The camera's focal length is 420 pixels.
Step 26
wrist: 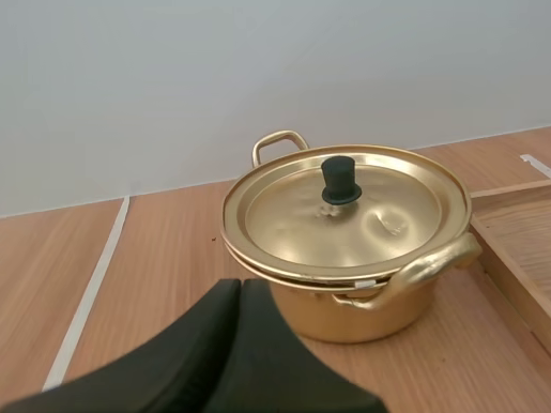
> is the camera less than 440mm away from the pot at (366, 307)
Yes.
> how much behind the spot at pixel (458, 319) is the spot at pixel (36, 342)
Around 42mm.
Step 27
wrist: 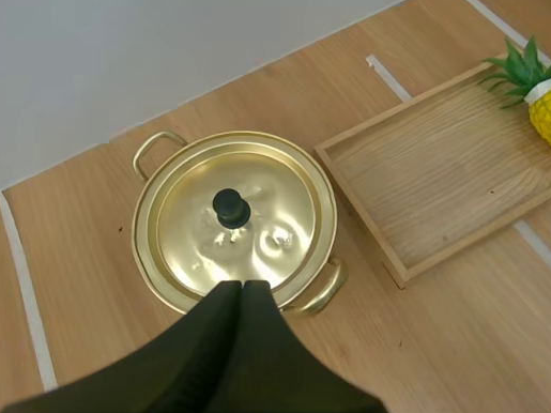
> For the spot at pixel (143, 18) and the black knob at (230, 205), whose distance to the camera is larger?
The spot at pixel (143, 18).
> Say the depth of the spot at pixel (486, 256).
Around 380mm.
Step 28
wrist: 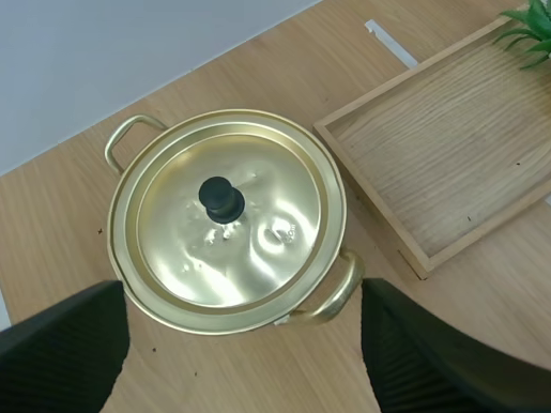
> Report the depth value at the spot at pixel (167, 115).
Around 428mm.
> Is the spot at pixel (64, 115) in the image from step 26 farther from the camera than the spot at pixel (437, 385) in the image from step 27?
Yes.
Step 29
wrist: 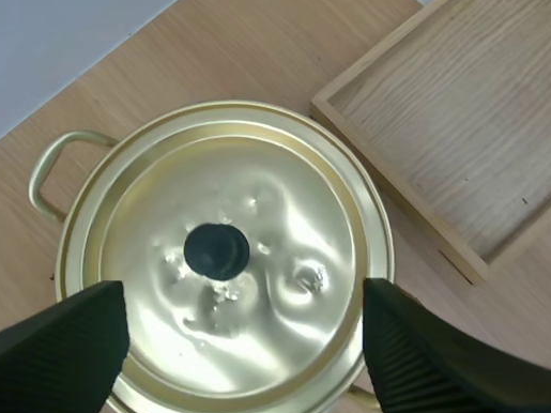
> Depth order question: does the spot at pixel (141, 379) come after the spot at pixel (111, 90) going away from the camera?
No.
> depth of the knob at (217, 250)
Around 185mm.
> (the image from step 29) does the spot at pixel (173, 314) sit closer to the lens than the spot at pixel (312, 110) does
Yes.
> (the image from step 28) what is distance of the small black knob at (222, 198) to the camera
Around 269mm.
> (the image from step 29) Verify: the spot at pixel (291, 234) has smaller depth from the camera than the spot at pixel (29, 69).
Yes.
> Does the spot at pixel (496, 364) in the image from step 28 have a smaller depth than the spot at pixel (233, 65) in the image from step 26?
Yes.
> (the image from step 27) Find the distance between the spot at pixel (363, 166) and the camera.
Around 424mm.
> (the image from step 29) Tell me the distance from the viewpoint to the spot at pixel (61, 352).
Around 90mm.
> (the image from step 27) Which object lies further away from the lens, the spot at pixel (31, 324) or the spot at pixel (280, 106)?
The spot at pixel (280, 106).
